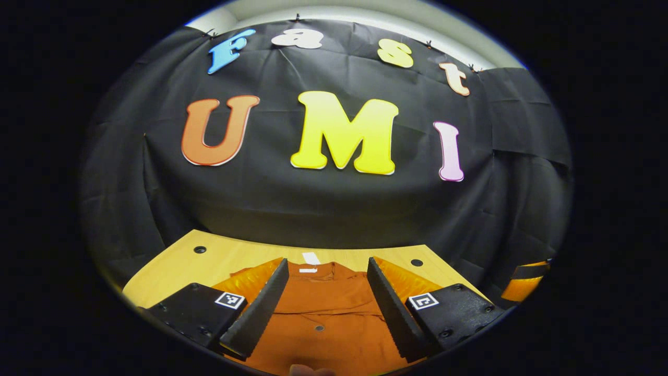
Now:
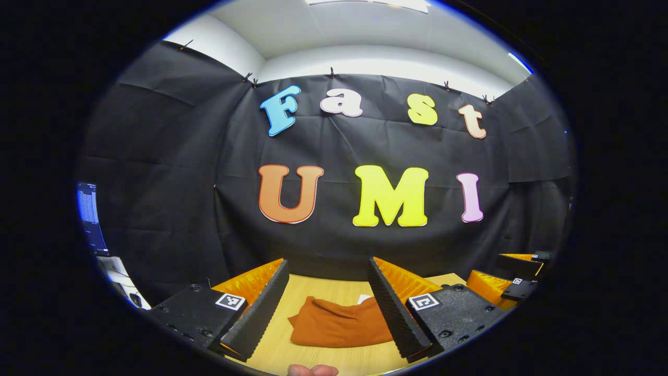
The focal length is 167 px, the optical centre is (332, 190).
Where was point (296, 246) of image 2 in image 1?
[221, 197]
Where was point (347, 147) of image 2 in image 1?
[293, 73]
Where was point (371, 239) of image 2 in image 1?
[317, 188]
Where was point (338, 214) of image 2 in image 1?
[273, 152]
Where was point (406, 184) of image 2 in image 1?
[367, 116]
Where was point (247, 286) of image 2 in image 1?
on the gripper
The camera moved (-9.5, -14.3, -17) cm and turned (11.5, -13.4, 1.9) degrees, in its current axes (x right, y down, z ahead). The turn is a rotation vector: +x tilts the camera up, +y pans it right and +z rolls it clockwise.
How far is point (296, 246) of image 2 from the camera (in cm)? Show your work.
Match in image 1: (221, 197)
Lens distortion: too large to triangulate
Depth ≈ 68.7 cm
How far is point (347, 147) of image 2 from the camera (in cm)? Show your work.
Match in image 1: (293, 73)
Lens distortion: too large to triangulate
Depth ≈ 70.8 cm
